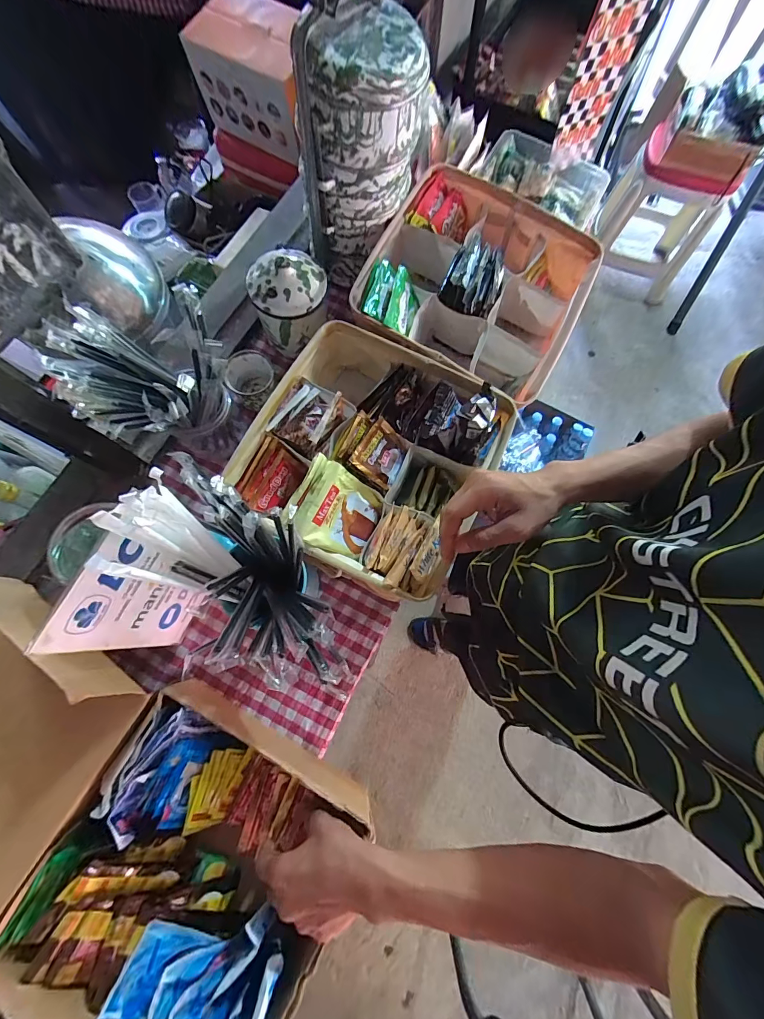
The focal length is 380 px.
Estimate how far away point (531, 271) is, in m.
0.509
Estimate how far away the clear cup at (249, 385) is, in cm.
55.8
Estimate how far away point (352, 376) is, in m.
0.446
